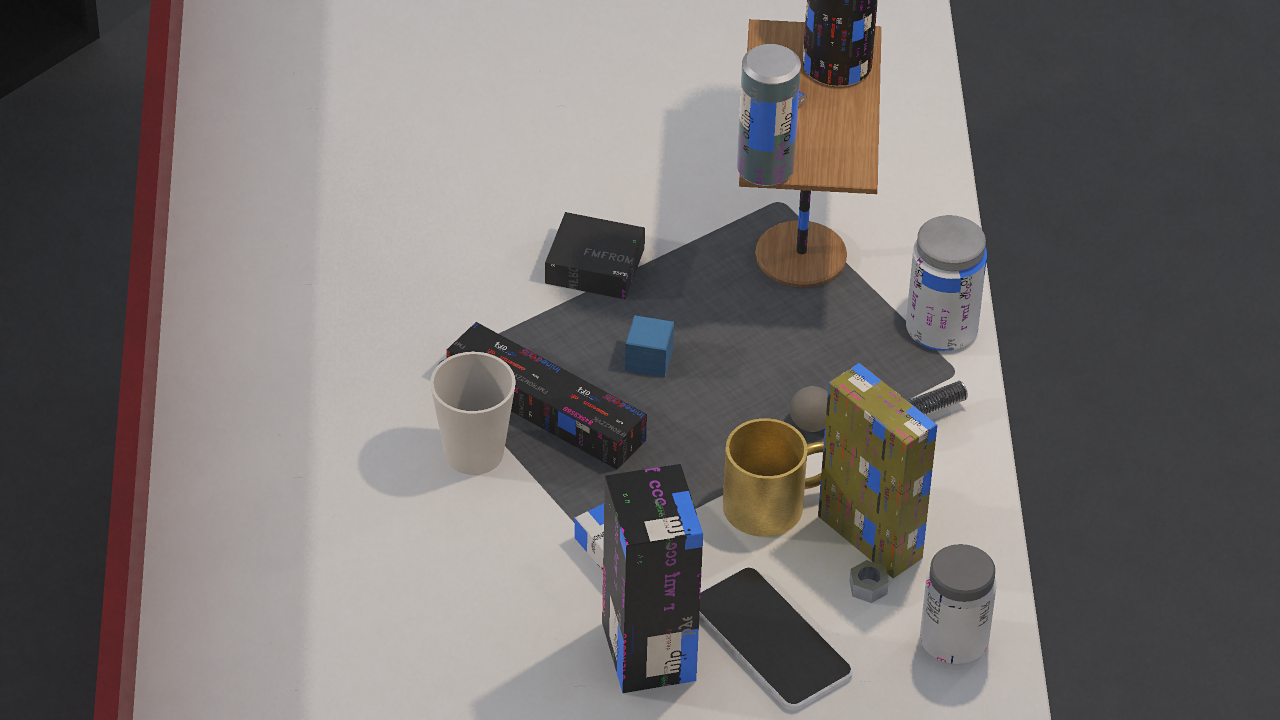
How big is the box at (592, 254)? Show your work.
Real size ≈ 8.7 cm
Endpoints: (551, 246), (638, 264)
Apparent size = sqrt((638 - 551)^2 + (264 - 246)^2) = 89 px
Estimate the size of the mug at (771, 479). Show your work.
Real size ≈ 10.6 cm
Endpoints: (767, 536), (776, 420)
Apparent size = sqrt((776 - 767)^2 + (536 - 420)^2) = 116 px
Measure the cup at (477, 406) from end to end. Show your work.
Real size ≈ 11.2 cm
Endpoints: (466, 352), (490, 470)
Apparent size = sqrt((490 - 466)^2 + (470 - 352)^2) = 120 px
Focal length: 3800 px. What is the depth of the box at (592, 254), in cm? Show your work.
Depth = focal length * real size / apparent size = 3800 * 8.7 / 89 = 371.5 cm
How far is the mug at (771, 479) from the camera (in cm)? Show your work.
Depth = focal length * real size / apparent size = 3800 * 10.6 / 116 = 347.2 cm
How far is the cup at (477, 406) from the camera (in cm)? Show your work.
Depth = focal length * real size / apparent size = 3800 * 11.2 / 120 = 354.7 cm
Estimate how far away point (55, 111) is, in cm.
488.2
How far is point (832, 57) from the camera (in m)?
3.555
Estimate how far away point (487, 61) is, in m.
3.909
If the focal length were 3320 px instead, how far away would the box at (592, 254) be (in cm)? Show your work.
Depth = focal length * real size / apparent size = 3320 * 8.7 / 89 = 324.5 cm
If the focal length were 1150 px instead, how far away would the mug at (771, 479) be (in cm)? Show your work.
Depth = focal length * real size / apparent size = 1150 * 10.6 / 116 = 105.1 cm
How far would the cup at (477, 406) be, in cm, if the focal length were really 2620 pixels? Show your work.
Depth = focal length * real size / apparent size = 2620 * 11.2 / 120 = 244.5 cm
